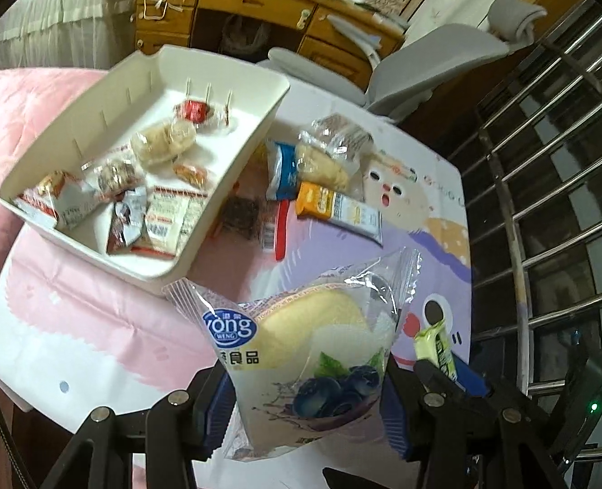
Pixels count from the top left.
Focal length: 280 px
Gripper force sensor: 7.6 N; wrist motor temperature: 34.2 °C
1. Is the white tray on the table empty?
No, it has several small wrapped snacks in it.
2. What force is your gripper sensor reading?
7.6 N
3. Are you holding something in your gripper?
Yes, a clear packaged snack is between your gripper's fingers.
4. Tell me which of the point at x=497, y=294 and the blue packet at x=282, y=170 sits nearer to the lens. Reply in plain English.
Between the point at x=497, y=294 and the blue packet at x=282, y=170, the one more in the foreground is the blue packet at x=282, y=170.
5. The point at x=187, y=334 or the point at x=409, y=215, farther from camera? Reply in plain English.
Of the point at x=187, y=334 and the point at x=409, y=215, the camera is farther from the point at x=409, y=215.
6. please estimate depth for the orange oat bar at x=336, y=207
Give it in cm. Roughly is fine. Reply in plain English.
The picture puts the orange oat bar at x=336, y=207 at a depth of 35 centimeters.
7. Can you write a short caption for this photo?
A robot gripper holds a packaged snack with blueberries on its wrapper above a table of assorted treats.
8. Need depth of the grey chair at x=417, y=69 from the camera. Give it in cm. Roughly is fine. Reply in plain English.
The distance from the camera to the grey chair at x=417, y=69 is 55 centimeters.
